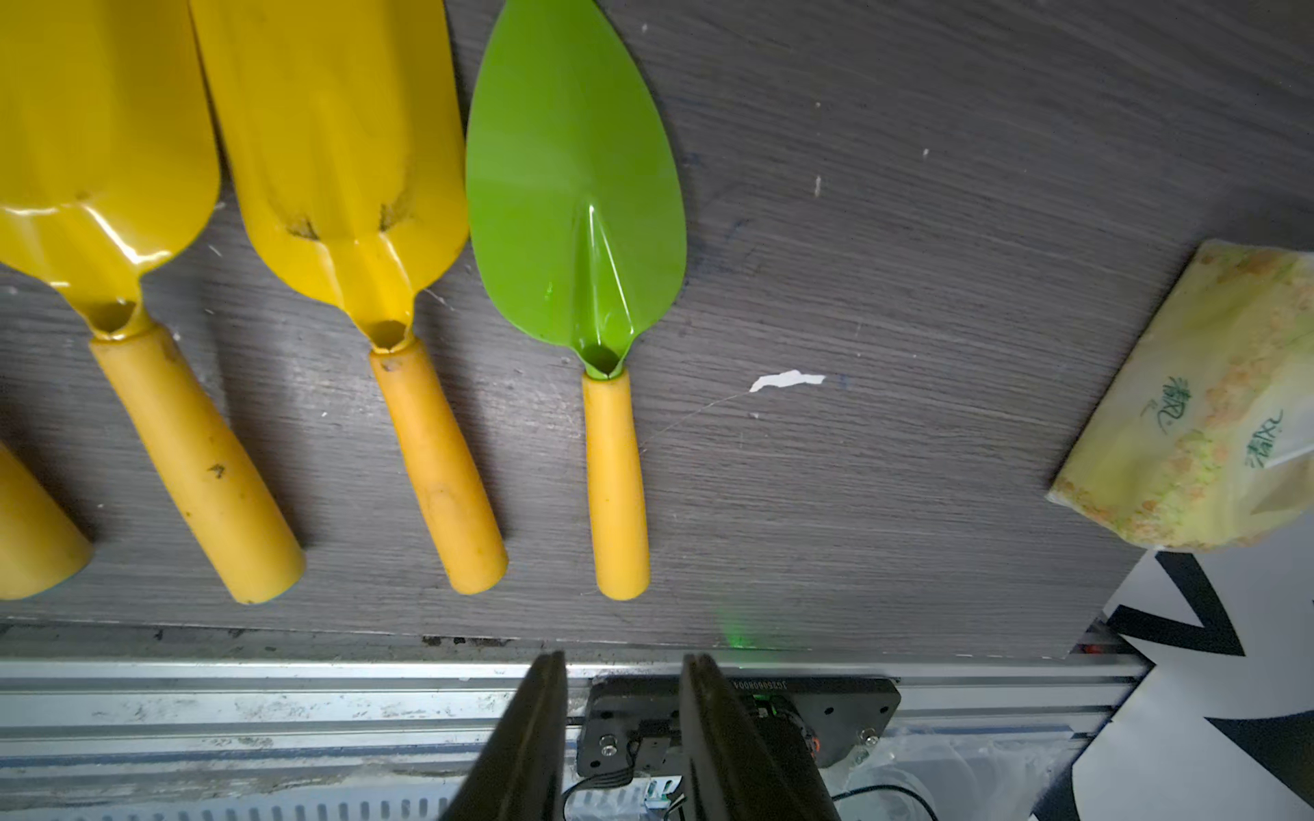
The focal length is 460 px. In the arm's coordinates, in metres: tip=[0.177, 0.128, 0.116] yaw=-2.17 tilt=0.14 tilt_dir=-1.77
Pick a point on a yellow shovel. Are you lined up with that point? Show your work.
Yellow shovel: at (107, 138)
Going straight down, the gripper lands at: (612, 462)
Gap right in the image ≈ -0.125 m
Gap up in the image ≈ 0.098 m
Image right, in the arm's axes = (cos(yaw), sin(yaw)) = (cos(-2.17), sin(-2.17)) = (-0.564, -0.826)
Image up, in the arm's axes = (-sin(yaw), cos(yaw)) = (0.826, -0.564)
Move = gap right * image right + gap up * image up = -0.125 * (-0.564, -0.826) + 0.098 * (0.826, -0.564) = (0.151, 0.048) m
Target = tip + move = (0.177, 0.128) + (0.151, 0.048) = (0.328, 0.176) m
Length of the move = sqrt(0.151^2 + 0.048^2) = 0.158 m
Lined up (within 0.02 m)? 0.158 >= 0.02, so no
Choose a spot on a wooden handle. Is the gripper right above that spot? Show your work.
Wooden handle: at (230, 511)
Going straight down, the gripper lands at: (612, 462)
Gap right in the image ≈ -0.130 m
Gap up in the image ≈ -0.005 m
Image right, in the arm's axes = (cos(yaw), sin(yaw)) = (cos(-2.17), sin(-2.17)) = (-0.564, -0.826)
Image up, in the arm's axes = (-sin(yaw), cos(yaw)) = (0.826, -0.564)
Move = gap right * image right + gap up * image up = -0.130 * (-0.564, -0.826) + (-0.005) * (0.826, -0.564) = (0.069, 0.110) m
Target = tip + move = (0.177, 0.128) + (0.069, 0.110) = (0.246, 0.238) m
Length of the move = sqrt(0.069^2 + 0.110^2) = 0.130 m
Lined up (within 0.02 m)? 0.130 >= 0.02, so no
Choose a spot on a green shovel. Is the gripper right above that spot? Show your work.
Green shovel: at (572, 183)
Going straight down, the gripper lands at: (612, 462)
Gap right in the image ≈ -0.010 m
Gap up in the image ≈ 0.089 m
Image right, in the arm's axes = (cos(yaw), sin(yaw)) = (cos(-2.17), sin(-2.17)) = (-0.564, -0.826)
Image up, in the arm's axes = (-sin(yaw), cos(yaw)) = (0.826, -0.564)
Move = gap right * image right + gap up * image up = -0.010 * (-0.564, -0.826) + 0.089 * (0.826, -0.564) = (0.079, -0.042) m
Target = tip + move = (0.177, 0.128) + (0.079, -0.042) = (0.256, 0.086) m
Length of the move = sqrt(0.079^2 + (-0.042)^2) = 0.089 m
Lined up (within 0.02 m)? 0.089 >= 0.02, so no
